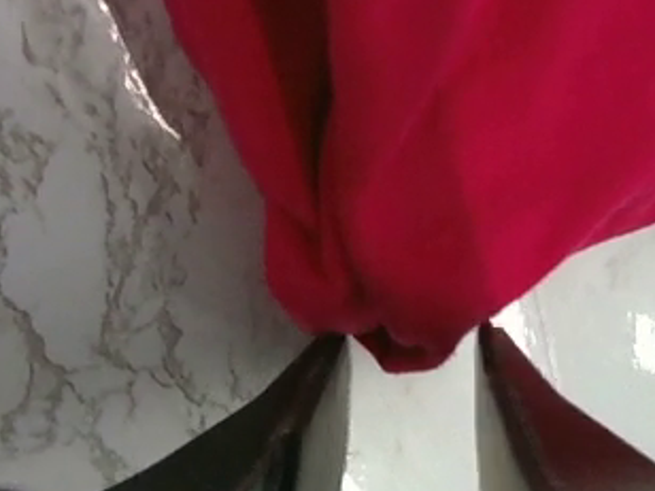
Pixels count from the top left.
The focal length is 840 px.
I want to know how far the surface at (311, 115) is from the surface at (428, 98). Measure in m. About 0.016m apart.
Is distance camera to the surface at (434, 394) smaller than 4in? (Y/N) N.
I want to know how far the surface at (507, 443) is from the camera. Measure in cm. 9.5cm.
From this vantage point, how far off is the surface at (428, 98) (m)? 0.107m from the camera.
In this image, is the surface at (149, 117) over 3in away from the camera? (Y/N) Y.
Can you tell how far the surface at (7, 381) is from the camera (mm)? Its depth is about 124mm.
